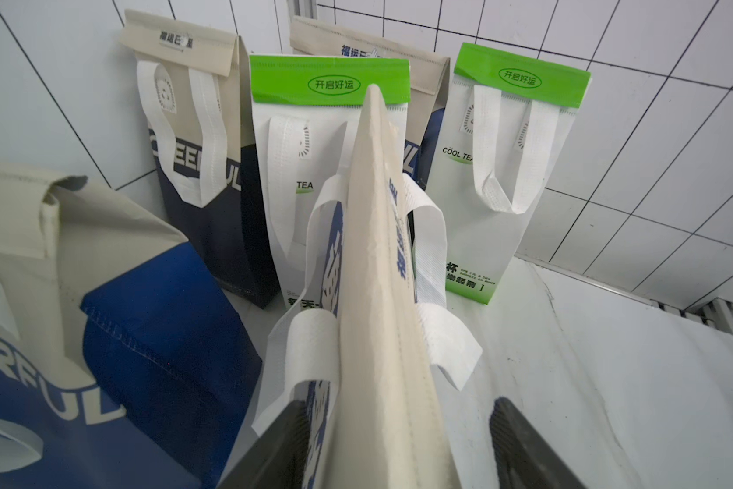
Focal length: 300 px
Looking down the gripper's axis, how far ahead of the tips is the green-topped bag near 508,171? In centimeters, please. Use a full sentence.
Moving straight along its axis, the tool tip reaches the level of the green-topped bag near 508,171 after 22.8 centimeters.
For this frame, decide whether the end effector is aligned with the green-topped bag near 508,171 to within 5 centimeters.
No.
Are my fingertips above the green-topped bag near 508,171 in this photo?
No.
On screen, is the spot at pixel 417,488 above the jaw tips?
No.
